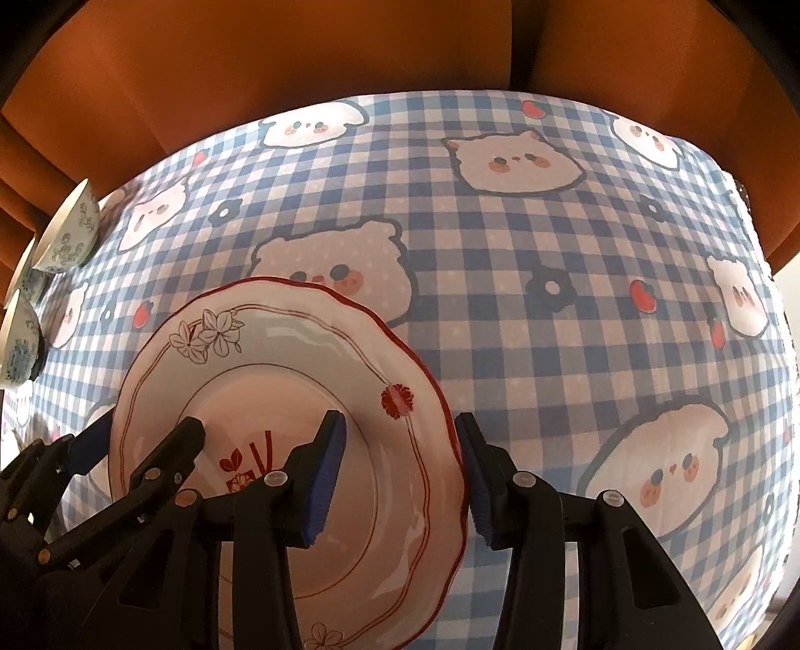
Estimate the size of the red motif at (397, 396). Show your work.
True span ≈ 1.2 cm
Edge pixels: (397, 384), (397, 418)
Span in the image = 418 - 384 = 34 px
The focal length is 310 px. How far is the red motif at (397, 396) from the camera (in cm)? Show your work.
Depth = focal length · true span / span in the image = 310 · 1.2 / 34 = 10.9 cm
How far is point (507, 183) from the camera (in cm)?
17.6
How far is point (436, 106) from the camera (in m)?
0.207
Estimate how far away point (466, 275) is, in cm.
15.4
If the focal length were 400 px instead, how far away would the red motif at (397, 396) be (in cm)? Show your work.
Depth = focal length · true span / span in the image = 400 · 1.2 / 34 = 14.1 cm
